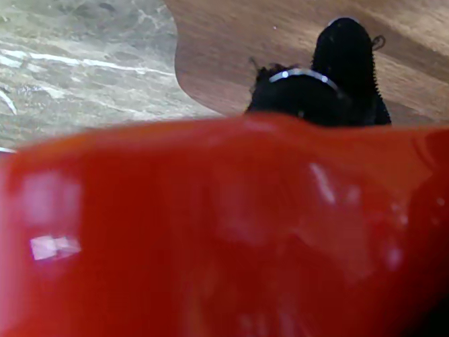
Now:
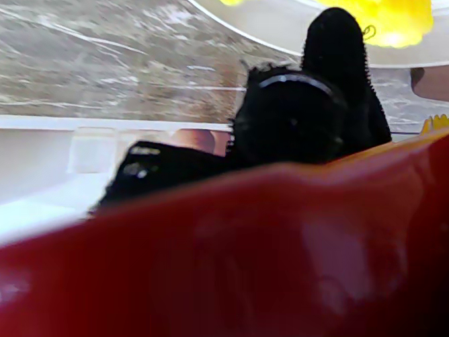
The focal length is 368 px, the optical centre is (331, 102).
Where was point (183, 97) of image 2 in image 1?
out of view
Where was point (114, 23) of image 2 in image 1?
out of view
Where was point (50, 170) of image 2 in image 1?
out of view
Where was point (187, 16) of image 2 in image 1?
out of view
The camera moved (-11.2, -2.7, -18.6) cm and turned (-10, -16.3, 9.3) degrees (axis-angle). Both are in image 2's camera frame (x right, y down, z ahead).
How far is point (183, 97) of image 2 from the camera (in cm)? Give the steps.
Same point in image 1: out of view, so can't triangulate
Depth by eye ~ 45.4 cm
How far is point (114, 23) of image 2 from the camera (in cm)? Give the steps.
Same point in image 1: out of view, so can't triangulate
Depth by eye ~ 28.4 cm
